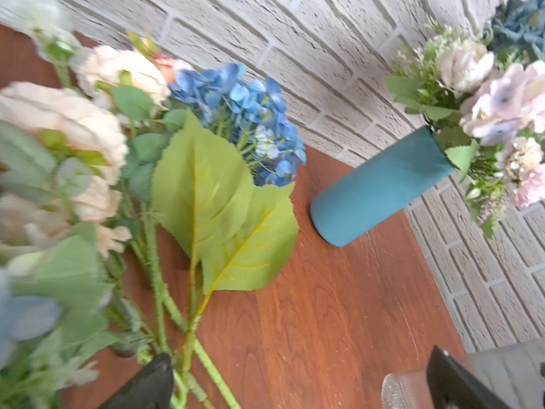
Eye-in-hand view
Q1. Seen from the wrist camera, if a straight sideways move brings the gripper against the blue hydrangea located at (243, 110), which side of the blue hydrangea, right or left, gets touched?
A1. Right

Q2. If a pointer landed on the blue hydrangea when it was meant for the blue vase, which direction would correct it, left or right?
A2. Right

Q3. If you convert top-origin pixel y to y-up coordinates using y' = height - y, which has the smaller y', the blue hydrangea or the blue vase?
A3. The blue vase

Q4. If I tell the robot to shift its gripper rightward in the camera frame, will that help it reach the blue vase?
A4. Yes

